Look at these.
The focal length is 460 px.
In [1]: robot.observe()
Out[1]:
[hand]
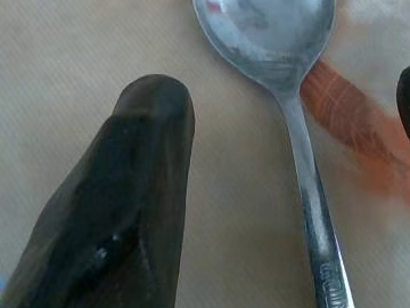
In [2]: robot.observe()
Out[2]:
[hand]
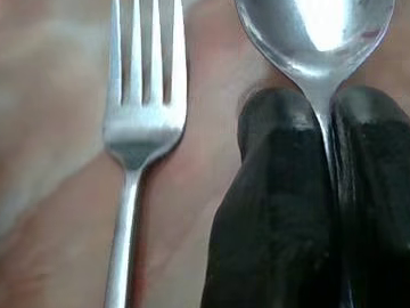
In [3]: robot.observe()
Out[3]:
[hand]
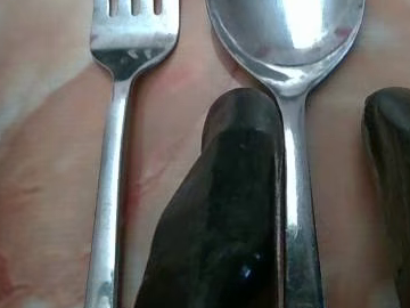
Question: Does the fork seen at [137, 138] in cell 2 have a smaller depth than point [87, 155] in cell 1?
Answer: no

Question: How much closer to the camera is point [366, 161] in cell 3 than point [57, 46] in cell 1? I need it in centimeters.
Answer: 3.0 centimetres

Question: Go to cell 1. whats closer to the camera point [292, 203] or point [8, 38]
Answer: point [292, 203]

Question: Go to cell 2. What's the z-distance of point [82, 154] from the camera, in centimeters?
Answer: about 13.0 centimetres

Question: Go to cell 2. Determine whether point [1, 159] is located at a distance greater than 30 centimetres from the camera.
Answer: no

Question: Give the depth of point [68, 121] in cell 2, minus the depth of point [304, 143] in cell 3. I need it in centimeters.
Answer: 3.3 centimetres

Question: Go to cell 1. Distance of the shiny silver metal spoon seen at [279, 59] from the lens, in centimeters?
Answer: about 12.1 centimetres

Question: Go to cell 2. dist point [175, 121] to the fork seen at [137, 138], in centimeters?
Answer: about 1.1 centimetres

